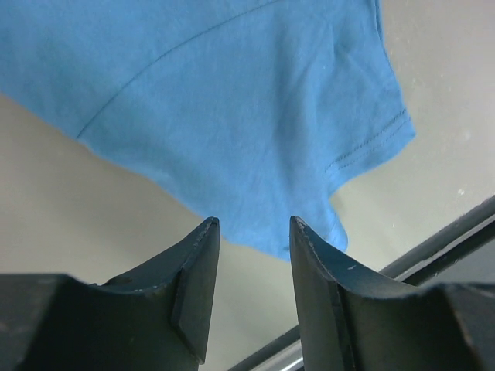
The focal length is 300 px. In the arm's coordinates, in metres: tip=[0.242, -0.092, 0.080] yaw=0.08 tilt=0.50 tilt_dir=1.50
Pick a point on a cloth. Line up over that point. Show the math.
Cloth: pixel (250, 106)
Spot straight below the gripper: (246, 179)
Error right in the image: about 0.002 m
Error up in the image: about 0.049 m
Image right, in the arm's axes = (cos(yaw), sin(yaw)) = (cos(0.08), sin(0.08)) = (0.997, 0.080)
Image up, in the arm's axes = (-sin(yaw), cos(yaw)) = (-0.080, 0.997)
Move = error right * image right + error up * image up = 0.002 * (0.997, 0.080) + 0.049 * (-0.080, 0.997) = (-0.002, 0.049) m
New position = tip + move = (0.242, -0.092) + (-0.002, 0.049) = (0.240, -0.043) m
Length of the move = sqrt((-0.002)^2 + 0.049^2) = 0.049 m
Lined up to begin with (within 0.02 m)? 0.049 >= 0.02, so no
